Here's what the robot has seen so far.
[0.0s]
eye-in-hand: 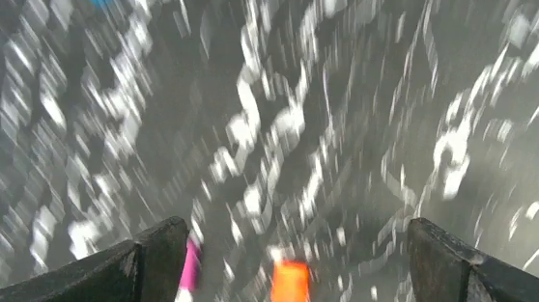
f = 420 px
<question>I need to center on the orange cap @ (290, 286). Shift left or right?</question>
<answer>Left</answer>
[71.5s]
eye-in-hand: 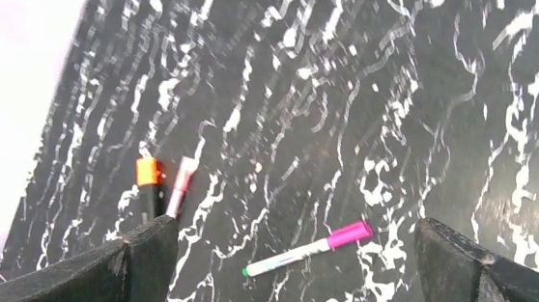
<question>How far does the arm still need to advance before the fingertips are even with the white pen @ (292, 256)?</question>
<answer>11.8 centimetres</answer>
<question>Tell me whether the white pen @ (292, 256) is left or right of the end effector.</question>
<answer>Left</answer>
